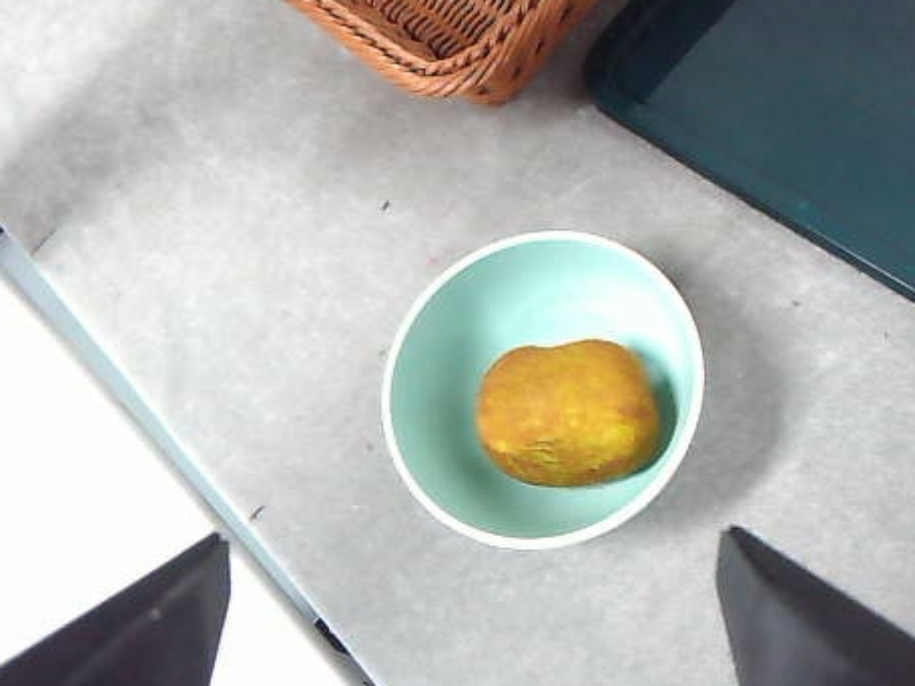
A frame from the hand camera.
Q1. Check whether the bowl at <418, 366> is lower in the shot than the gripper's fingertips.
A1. No.

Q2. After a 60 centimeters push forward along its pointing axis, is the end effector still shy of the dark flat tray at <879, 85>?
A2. No.

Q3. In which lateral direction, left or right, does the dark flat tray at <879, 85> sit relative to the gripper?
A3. right

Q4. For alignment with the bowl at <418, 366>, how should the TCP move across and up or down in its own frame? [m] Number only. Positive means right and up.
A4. -0.022, -0.063

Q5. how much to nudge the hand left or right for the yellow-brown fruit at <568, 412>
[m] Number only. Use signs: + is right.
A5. 0.034

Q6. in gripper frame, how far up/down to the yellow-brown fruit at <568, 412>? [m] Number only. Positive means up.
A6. -0.071

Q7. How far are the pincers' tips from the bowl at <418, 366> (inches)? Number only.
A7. 9.0

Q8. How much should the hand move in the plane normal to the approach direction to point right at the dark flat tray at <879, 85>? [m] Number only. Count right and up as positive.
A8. 0.168, 0.035

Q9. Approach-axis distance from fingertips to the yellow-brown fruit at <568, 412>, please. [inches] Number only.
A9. 7.6

